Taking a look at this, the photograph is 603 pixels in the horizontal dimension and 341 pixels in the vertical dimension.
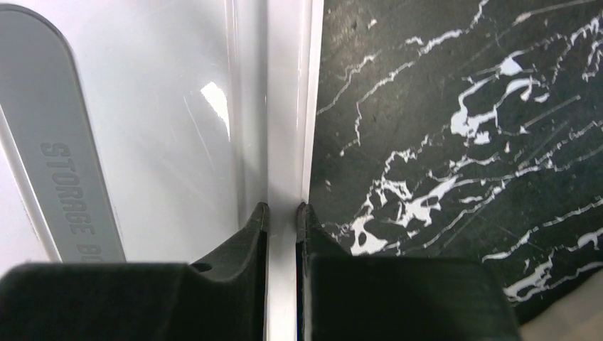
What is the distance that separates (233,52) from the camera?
0.125 m

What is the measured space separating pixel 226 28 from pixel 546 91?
5.76 inches

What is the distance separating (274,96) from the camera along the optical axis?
0.419 feet

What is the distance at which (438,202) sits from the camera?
0.168m

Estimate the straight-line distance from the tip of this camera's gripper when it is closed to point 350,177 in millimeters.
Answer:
38

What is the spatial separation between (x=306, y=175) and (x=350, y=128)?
0.102 feet

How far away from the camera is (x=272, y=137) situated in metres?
0.134

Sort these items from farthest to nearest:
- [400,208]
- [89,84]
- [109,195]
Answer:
1. [400,208]
2. [109,195]
3. [89,84]

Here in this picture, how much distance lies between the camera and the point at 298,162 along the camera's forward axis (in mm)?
139

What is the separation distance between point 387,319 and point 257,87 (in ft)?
0.379

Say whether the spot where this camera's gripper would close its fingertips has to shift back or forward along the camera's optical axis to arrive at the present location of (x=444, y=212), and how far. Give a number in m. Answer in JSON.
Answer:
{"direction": "forward", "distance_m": 0.022}

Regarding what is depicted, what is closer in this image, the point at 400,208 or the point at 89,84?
the point at 89,84

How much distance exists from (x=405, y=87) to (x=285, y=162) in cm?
6.4

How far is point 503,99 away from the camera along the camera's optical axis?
14.3cm

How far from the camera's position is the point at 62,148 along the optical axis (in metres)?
0.134

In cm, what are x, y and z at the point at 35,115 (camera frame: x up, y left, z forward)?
(2.4, 11.1, 12.7)

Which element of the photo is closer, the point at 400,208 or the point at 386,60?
the point at 386,60

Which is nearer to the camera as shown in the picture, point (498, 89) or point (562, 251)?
point (498, 89)

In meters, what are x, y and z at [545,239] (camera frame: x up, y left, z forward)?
(-0.040, -0.147, 0.183)

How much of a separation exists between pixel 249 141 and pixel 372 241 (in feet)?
0.306

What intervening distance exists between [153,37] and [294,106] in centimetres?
6.1

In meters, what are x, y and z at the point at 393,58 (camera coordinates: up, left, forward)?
(0.050, -0.040, 0.133)

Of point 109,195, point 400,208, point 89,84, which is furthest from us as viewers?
point 400,208

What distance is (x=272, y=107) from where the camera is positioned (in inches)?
5.09

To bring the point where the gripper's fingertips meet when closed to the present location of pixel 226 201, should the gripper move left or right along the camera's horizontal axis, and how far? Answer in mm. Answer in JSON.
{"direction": "left", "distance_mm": 29}

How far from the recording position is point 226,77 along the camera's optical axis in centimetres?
12.8

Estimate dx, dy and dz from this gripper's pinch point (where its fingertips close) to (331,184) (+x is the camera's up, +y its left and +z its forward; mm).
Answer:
(12, -23, 12)
